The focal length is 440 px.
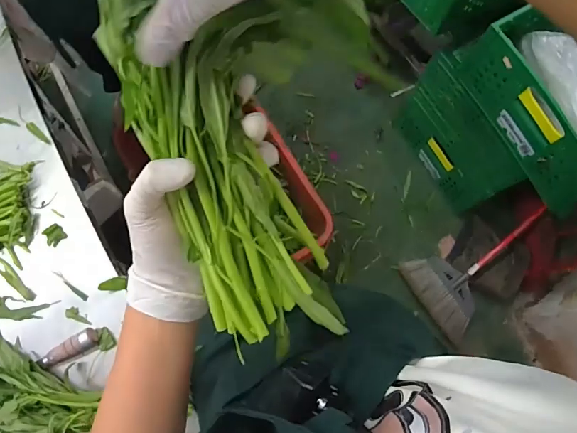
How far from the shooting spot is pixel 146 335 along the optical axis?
0.953 feet

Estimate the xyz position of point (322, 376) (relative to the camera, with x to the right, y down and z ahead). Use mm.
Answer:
(25, 109, 284)

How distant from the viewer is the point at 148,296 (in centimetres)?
28.6

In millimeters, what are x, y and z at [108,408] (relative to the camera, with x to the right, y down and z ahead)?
(-138, 150, 296)

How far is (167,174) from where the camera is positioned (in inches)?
9.38

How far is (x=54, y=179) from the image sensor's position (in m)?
0.602

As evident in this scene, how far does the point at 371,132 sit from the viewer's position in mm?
1491

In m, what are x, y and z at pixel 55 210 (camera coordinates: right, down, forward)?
(-0.351, -0.012, 0.593)

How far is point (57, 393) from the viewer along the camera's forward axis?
0.505 m

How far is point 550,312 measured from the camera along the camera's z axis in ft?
3.738

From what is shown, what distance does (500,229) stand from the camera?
1.492 metres

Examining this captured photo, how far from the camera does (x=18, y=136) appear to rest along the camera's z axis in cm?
61.6
